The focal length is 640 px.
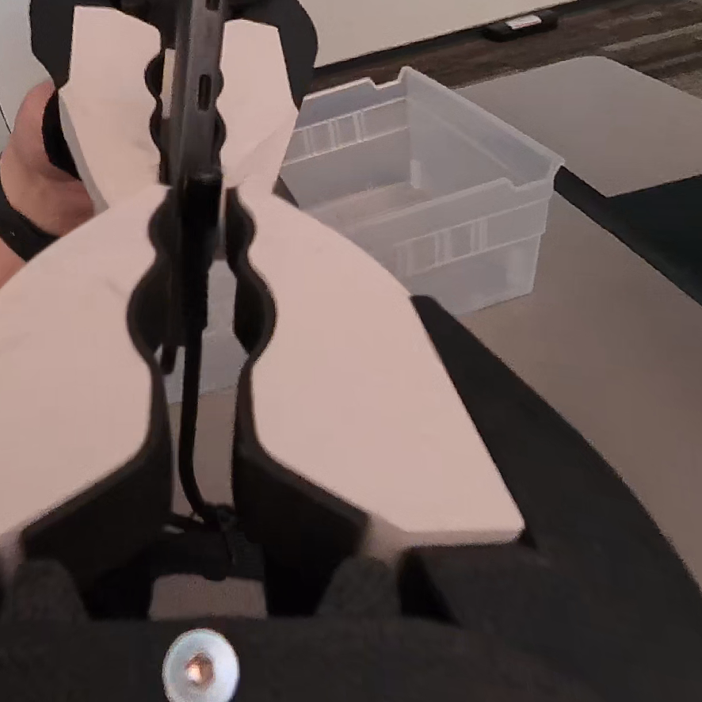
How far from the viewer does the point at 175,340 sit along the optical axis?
146mm

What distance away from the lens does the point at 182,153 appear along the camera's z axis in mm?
123

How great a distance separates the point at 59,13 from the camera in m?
0.17

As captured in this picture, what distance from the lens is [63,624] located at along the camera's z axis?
0.06 m

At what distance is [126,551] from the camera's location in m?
0.08

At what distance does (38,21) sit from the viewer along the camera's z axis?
0.16 metres

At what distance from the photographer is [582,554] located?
2.90 inches

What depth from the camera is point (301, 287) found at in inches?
3.87
